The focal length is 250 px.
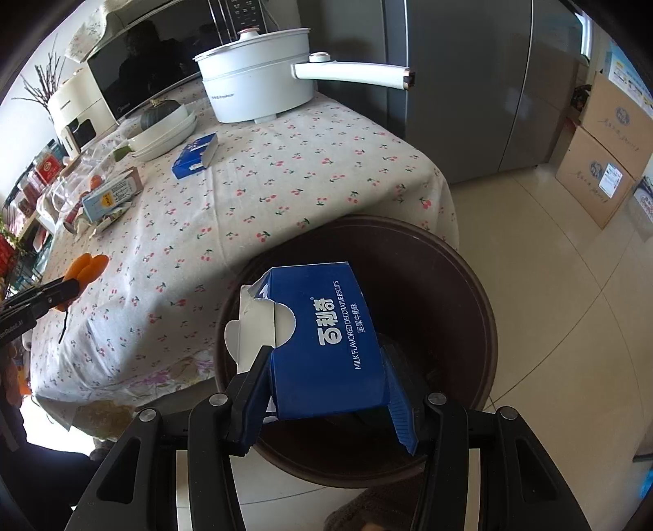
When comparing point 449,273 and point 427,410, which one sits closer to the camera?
point 427,410

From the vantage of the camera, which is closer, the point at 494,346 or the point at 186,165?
the point at 494,346

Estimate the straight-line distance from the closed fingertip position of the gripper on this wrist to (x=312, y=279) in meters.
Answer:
0.043

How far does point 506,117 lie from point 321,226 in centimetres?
66.5

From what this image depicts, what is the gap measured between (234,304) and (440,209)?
0.878 ft

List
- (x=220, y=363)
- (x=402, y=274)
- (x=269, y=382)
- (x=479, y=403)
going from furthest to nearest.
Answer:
1. (x=402, y=274)
2. (x=220, y=363)
3. (x=479, y=403)
4. (x=269, y=382)

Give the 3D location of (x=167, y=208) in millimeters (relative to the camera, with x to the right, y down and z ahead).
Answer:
(-218, -107, 278)

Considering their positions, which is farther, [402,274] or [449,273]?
[402,274]

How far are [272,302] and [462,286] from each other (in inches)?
7.47

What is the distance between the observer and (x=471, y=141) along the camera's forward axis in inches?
19.03

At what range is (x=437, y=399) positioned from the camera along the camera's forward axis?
0.073 m

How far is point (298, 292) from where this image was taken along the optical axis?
129mm

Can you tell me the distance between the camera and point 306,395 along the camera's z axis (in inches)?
3.76

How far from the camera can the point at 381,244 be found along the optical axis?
27.8 centimetres

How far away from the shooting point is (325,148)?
29.8cm

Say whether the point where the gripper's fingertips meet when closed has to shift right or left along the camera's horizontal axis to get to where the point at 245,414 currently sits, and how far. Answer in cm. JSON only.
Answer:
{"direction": "left", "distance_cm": 2.7}

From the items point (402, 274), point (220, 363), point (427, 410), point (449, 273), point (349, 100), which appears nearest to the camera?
point (427, 410)

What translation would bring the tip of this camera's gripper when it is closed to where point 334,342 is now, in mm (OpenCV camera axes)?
(2, -12, -19)

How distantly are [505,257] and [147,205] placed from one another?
77.2cm

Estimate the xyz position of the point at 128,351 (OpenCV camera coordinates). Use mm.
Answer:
(-233, 74, 218)

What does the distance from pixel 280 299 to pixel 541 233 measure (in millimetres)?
818

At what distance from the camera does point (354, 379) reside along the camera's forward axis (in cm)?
10.0

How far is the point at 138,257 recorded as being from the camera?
23.7 cm

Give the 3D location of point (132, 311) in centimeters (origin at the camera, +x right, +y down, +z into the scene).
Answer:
(-20.5, 2.5, 20.5)

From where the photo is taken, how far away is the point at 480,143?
0.496 metres

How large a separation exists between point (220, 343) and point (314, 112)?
41.8cm

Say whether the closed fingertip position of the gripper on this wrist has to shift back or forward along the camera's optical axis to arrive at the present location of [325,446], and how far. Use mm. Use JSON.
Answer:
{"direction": "forward", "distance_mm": 77}
